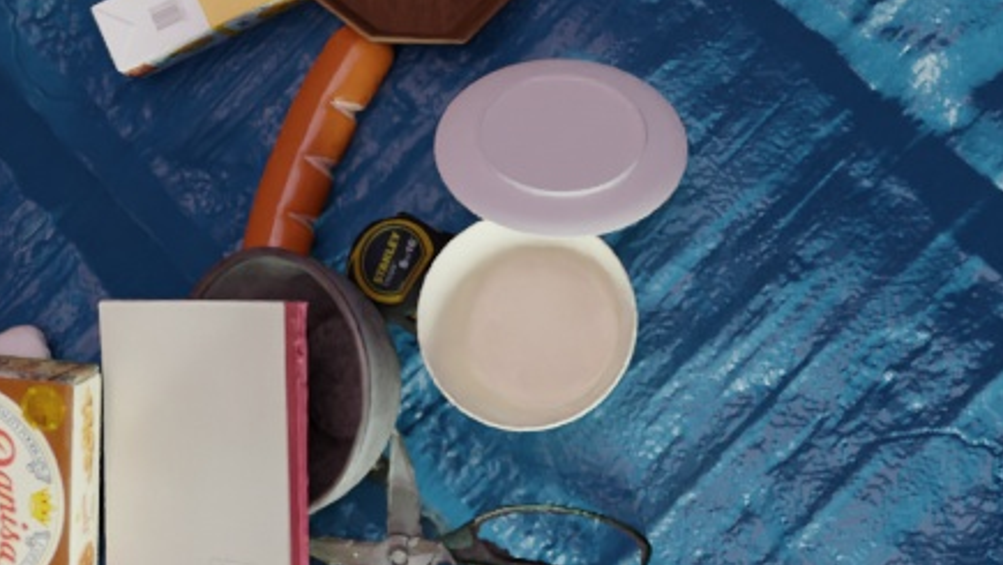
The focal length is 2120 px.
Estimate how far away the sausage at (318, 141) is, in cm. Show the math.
Opposite edges: (362, 34), (268, 248)
True size ≈ 13.1 cm
Apparent size = √((362 - 268)² + (248 - 34)²) = 234 px
Distance = focal length · true size / apparent size = 2120 · 13.1 / 234 = 118.7 cm
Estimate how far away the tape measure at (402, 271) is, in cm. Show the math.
Opposite edges: (427, 223), (385, 320)
True size ≈ 5.8 cm
Apparent size = √((427 - 385)² + (320 - 223)²) = 106 px
Distance = focal length · true size / apparent size = 2120 · 5.8 / 106 = 116.0 cm
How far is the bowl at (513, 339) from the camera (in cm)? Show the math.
Opposite edges: (415, 323), (638, 323)
True size ≈ 11.9 cm
Apparent size = 638 - 415 = 223 px
Distance = focal length · true size / apparent size = 2120 · 11.9 / 223 = 113.1 cm
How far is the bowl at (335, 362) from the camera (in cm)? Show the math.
Opposite edges: (235, 250), (366, 478)
True size ≈ 14.1 cm
Apparent size = √((366 - 235)² + (478 - 250)²) = 263 px
Distance = focal length · true size / apparent size = 2120 · 14.1 / 263 = 113.7 cm
